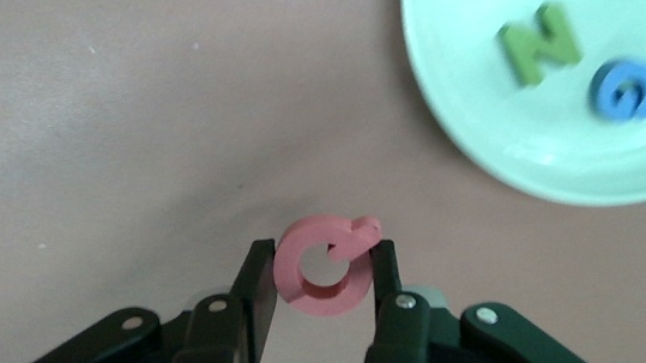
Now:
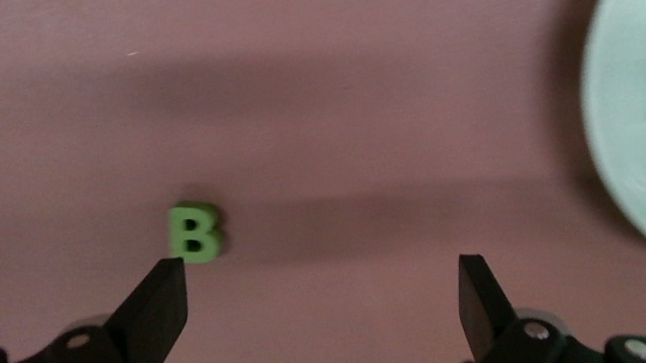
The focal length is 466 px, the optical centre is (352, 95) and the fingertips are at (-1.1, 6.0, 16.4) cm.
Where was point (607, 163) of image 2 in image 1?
[476, 149]
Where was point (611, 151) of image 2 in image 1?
[491, 138]
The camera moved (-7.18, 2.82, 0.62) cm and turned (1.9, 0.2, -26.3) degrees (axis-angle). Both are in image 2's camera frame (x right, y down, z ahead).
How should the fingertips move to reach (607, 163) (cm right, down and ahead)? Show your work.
Same point in image 1: (476, 149)
Lens distortion: small
Corrected for the turn = (476, 149) rotated by (-1.9, -0.2, 26.3) degrees = (435, 214)
Shift in x = 435 - 607 = -172 px
Pixels from centre = 435 - 352 = 83 px
Depth = (focal length * move right - pixels from centre * move ahead) / shift = (466 * (-7.18) - 83 * 0.62) / (-172) = (-3345.88 - 51.46) / (-172) = -3397.34 / (-172) = 19.8 cm
Right of the camera = (x - centre x) * depth / focal length = (607 - 352) * 19.8 / 466 = 10.8 cm
Down from the camera = (y - centre y) * depth / focal length = (163 - 95) * 19.8 / 466 = 2.9 cm
From the fingertips = (right, down, depth) - fingertips = (10.8, 2.9, 19.8) - (-1.1, 6.0, 16.4) = (11.9, -3.1, 3.4) cm
Between the fingers? no
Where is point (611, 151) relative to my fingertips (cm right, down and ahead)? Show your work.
Same point in image 1: (491, 138)
Lens distortion: small
Corrected for the turn = (491, 138) rotated by (-1.9, -0.2, 26.3) degrees = (453, 210)
Shift in x = 453 - 611 = -158 px
Pixels from centre = 453 - 352 = 101 px
Depth = (focal length * move right - pixels from centre * move ahead) / shift = (466 * (-7.18) - 101 * 0.62) / (-158) = (-3345.88 - 62.62) / (-158) = -3408.5 / (-158) = 21.6 cm
Right of the camera = (x - centre x) * depth / focal length = (611 - 352) * 21.6 / 466 = 12.0 cm
Down from the camera = (y - centre y) * depth / focal length = (151 - 95) * 21.6 / 466 = 2.6 cm
From the fingertips = (right, down, depth) - fingertips = (12.0, 2.6, 21.6) - (-1.1, 6.0, 16.4) = (13.1, -3.4, 5.2) cm
Between the fingers? no
